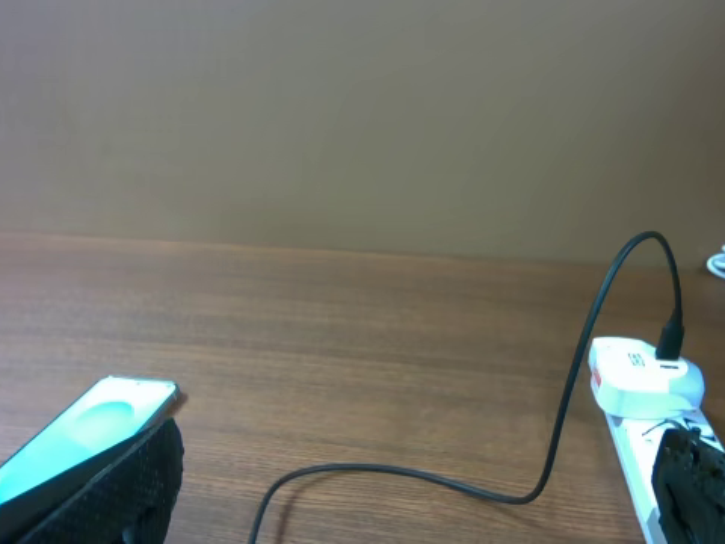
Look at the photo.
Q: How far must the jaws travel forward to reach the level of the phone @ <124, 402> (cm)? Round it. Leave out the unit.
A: 22
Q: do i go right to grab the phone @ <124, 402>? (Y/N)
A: N
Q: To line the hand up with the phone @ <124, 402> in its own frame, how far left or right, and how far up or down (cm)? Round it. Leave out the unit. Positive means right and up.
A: -22, -17
